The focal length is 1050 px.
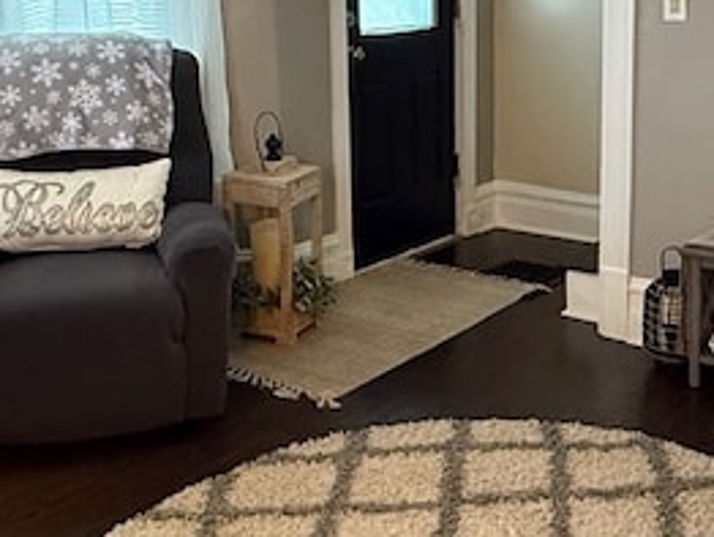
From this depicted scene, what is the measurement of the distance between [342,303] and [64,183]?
1.25 m

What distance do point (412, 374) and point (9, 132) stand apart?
1455mm

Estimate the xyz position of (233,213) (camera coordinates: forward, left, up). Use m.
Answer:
(3.97, 0.44, 0.21)

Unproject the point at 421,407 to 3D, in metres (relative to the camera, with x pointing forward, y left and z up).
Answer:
(3.19, -0.20, -0.40)

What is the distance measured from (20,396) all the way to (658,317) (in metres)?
1.88

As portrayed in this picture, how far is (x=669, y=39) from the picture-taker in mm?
3313

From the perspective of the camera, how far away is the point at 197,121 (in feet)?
11.6

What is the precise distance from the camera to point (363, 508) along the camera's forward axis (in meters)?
2.63

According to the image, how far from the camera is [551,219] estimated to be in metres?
5.01

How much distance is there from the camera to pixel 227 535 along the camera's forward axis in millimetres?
2555

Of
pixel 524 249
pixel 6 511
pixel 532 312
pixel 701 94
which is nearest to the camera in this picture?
pixel 6 511

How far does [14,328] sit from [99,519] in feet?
1.78

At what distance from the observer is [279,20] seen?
3.89 m

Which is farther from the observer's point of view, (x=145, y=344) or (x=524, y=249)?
(x=524, y=249)

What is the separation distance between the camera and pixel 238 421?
10.4 ft

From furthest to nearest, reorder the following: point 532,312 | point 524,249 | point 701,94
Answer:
point 524,249 > point 532,312 > point 701,94

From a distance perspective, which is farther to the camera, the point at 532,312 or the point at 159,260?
the point at 532,312

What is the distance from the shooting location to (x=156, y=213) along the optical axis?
3.29m

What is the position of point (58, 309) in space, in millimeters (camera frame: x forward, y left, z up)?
(2886, 751, -91)

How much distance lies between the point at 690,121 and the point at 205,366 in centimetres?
170

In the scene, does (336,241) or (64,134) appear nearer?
(64,134)

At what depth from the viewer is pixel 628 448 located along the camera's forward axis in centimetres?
285

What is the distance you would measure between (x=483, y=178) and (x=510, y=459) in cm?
248
